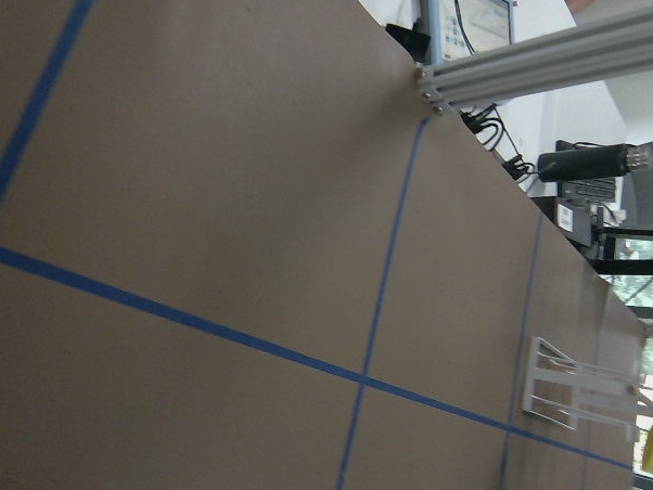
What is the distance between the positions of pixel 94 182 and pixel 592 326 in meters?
1.119

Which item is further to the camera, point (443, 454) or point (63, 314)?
point (443, 454)

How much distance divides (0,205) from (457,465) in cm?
65.9

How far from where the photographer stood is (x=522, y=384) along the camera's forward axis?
0.877 metres

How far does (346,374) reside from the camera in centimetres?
56.5

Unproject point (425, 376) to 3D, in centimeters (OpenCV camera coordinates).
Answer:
(13.3, 17.7, 67.4)

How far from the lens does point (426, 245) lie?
67.8cm

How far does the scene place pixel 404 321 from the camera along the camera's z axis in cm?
64.0

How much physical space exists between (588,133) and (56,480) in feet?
4.989

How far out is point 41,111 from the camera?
13.77 inches

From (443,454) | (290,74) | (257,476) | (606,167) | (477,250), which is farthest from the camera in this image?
(606,167)

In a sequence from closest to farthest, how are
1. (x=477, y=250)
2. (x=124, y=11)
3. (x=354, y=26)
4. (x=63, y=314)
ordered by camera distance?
(x=63, y=314), (x=124, y=11), (x=354, y=26), (x=477, y=250)

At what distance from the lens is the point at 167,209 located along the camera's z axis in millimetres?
415

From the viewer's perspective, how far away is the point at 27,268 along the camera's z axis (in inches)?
13.54

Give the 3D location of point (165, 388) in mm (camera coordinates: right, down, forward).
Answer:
(-131, 117, 413)

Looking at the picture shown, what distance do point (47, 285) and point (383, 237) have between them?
1.219 ft

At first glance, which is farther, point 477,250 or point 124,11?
point 477,250

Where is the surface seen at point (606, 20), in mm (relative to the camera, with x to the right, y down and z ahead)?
(284, -228, 504)

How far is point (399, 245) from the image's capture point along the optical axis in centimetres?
63.5

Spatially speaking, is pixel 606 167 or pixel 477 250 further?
pixel 606 167

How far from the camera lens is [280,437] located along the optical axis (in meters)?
0.497

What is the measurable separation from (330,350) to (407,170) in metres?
0.253

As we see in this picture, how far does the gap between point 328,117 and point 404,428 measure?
1.293 ft
